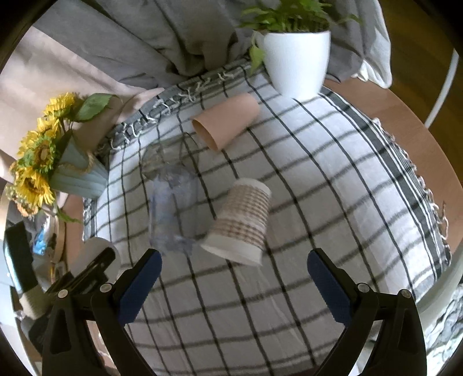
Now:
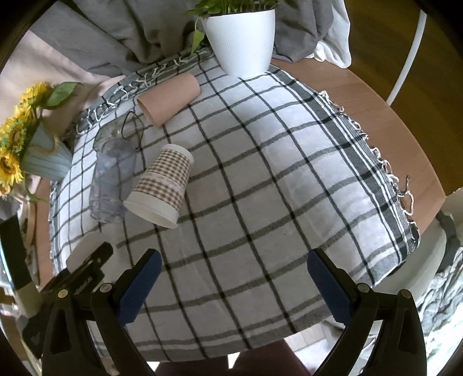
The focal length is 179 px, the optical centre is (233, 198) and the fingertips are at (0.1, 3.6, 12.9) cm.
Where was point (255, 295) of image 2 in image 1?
[327, 321]
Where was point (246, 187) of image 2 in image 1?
[321, 222]
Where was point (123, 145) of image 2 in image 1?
[181, 171]
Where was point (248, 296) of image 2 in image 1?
[321, 322]
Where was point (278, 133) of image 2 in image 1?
[345, 166]
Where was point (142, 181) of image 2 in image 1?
[226, 223]
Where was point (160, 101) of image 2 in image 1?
[220, 124]
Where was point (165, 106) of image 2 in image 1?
[226, 129]
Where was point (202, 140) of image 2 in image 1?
[270, 170]
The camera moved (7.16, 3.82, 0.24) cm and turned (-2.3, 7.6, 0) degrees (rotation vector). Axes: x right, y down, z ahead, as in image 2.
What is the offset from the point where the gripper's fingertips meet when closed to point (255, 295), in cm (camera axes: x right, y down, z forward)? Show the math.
In image 1: (327, 321)
Lens distortion: too large to triangulate
Depth by eye ≈ 18.5 cm
Right of the camera ≈ 2.5 cm
Down from the camera ≈ 11.3 cm
Offset = (right, down, depth) - fingertips = (2.5, 11.3, 18.5) - (0.1, 3.6, 12.9) = (2.4, 7.7, 5.6) cm
Would the fingertips close on that exact spot? no
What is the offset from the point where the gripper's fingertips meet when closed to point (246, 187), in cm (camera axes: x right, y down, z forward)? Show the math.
In image 1: (321, 222)
Lens distortion: too large to triangulate
Depth by eye ≈ 23.1 cm
Right of the camera = (x - centre x) · depth / focal length = (246 - 233) · 23.1 / 179 = 1.7 cm
Down from the camera = (y - centre y) · depth / focal length = (187 - 198) · 23.1 / 179 = -1.4 cm
Offset = (right, down, depth) - fingertips = (1.7, -1.4, 23.1) - (0.1, 3.6, 12.9) = (1.6, -5.0, 10.2) cm
Would the fingertips close on that exact spot? no
